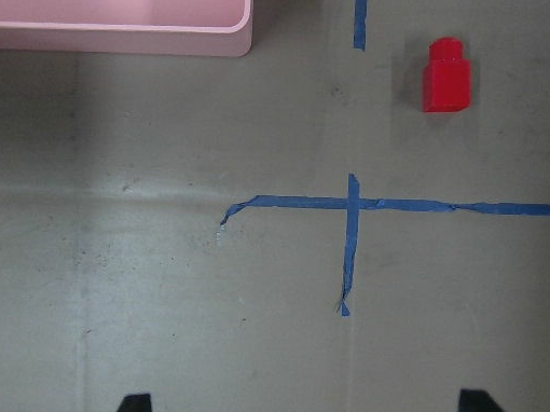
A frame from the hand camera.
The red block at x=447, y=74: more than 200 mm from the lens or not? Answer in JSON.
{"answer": true}
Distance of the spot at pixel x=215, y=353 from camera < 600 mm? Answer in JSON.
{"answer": true}
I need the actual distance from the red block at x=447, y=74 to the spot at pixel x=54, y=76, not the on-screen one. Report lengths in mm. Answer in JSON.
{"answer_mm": 342}
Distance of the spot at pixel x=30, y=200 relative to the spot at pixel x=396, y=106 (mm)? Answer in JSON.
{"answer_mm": 343}
